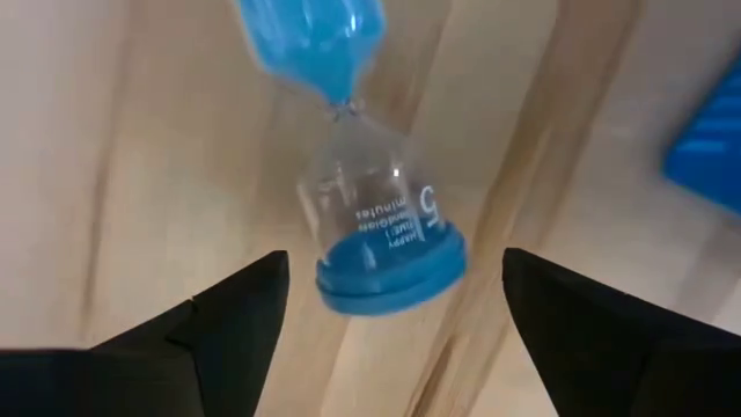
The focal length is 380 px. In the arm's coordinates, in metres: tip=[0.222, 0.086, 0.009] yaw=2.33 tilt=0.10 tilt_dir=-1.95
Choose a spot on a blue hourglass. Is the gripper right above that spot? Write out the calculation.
Blue hourglass: at (365, 198)
Spot straight below the gripper: (404, 269)
Offset right in the image ≈ -0.012 m
Offset up in the image ≈ 0.021 m
Image right, in the arm's axes = (cos(yaw), sin(yaw)) = (cos(2.33), sin(2.33)) = (-0.688, 0.725)
Image up, in the arm's axes = (-sin(yaw), cos(yaw)) = (-0.725, -0.688)
Move = offset right × image right + offset up × image up = -0.012 × (-0.688, 0.725) + 0.021 × (-0.725, -0.688) = (-0.007, -0.023) m
Target = tip + move = (0.222, 0.086) + (-0.007, -0.023) = (0.215, 0.063) m
Length of the move = √((-0.007)² + (-0.023)²) = 0.024 m
Lined up (within 0.02 m)? 0.024 ≥ 0.02, so no
